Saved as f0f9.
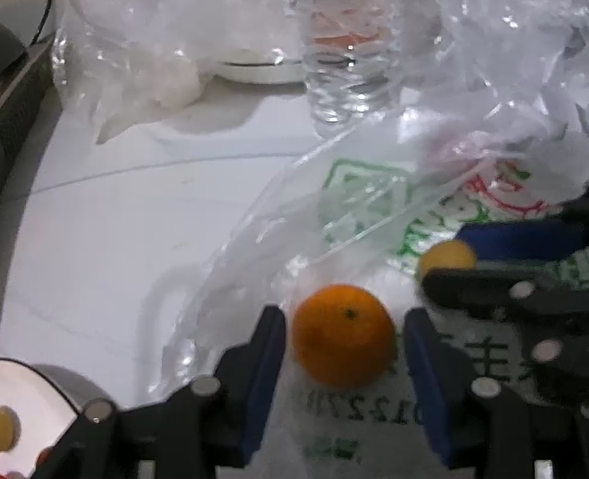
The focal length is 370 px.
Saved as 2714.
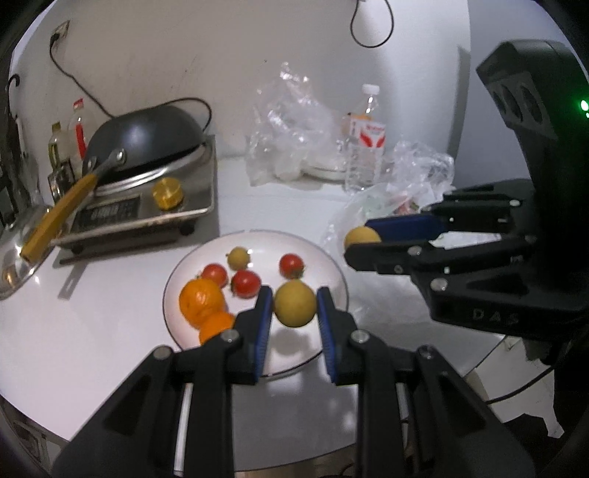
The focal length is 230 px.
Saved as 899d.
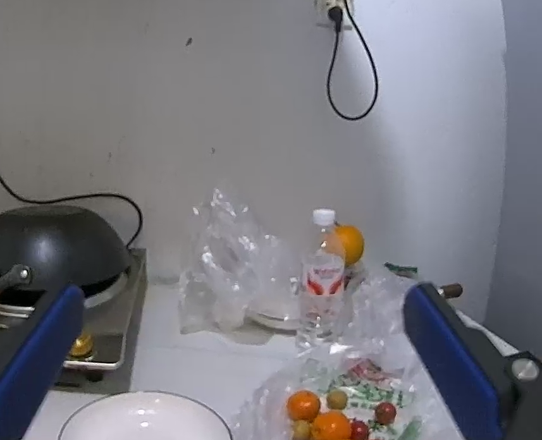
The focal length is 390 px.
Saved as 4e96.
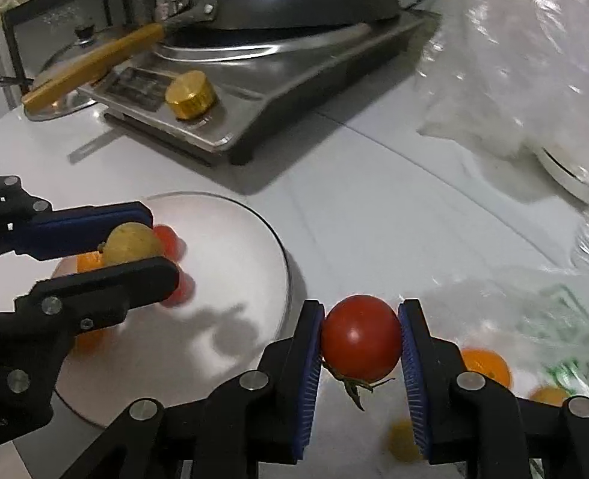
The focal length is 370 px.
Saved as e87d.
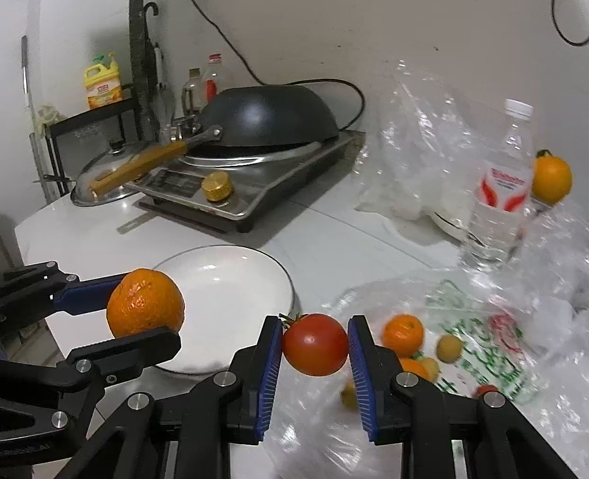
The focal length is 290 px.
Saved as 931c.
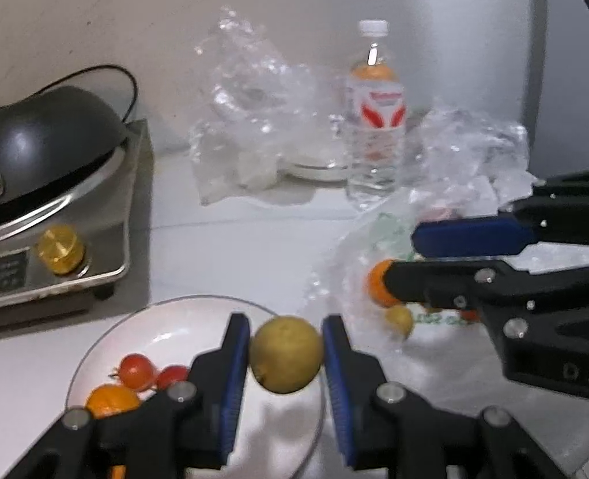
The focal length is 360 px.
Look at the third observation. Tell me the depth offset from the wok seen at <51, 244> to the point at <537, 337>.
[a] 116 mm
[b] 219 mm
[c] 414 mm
a

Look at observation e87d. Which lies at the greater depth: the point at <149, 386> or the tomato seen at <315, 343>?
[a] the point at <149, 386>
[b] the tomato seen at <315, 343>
a

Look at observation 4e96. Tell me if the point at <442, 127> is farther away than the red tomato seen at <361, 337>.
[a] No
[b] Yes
b

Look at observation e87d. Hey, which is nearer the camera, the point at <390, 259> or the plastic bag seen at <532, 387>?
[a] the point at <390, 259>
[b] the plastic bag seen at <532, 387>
b

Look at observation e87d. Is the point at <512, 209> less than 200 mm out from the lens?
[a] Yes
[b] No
b

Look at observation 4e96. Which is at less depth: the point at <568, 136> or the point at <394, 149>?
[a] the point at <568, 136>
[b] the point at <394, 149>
a

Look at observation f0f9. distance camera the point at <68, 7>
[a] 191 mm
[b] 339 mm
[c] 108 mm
a

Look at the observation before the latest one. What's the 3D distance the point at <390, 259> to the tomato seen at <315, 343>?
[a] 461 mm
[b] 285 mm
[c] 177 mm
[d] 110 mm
b

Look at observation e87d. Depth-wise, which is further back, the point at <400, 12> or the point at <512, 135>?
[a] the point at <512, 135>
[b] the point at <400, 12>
b

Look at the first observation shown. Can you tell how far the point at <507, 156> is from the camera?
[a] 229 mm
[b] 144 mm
b

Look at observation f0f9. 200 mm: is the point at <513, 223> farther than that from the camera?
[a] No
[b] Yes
a

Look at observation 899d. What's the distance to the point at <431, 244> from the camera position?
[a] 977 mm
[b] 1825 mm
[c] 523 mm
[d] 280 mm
a

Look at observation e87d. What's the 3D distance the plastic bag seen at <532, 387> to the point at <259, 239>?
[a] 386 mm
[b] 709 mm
a

